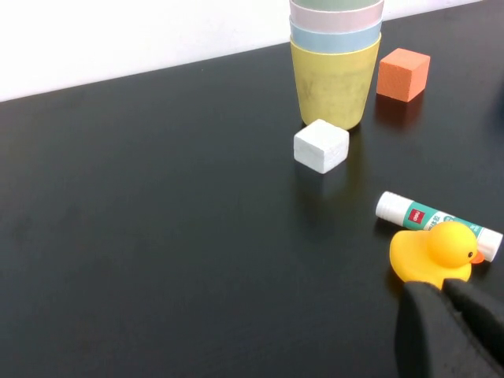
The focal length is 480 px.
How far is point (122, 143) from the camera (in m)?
0.469
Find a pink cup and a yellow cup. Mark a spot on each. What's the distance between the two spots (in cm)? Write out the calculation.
Pink cup: pixel (320, 21), depth ≈ 38.1 cm
Yellow cup: pixel (333, 82), depth ≈ 41.9 cm
Offset across the image ≈ 4.2 cm
Depth offset = 41.9 - 38.1 = 3.8 cm
Distance = √(offset across the image² + depth offset²) = √(4.2² + 3.8²) = 5.7 cm
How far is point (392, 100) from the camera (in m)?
0.499
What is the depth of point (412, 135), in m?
0.447
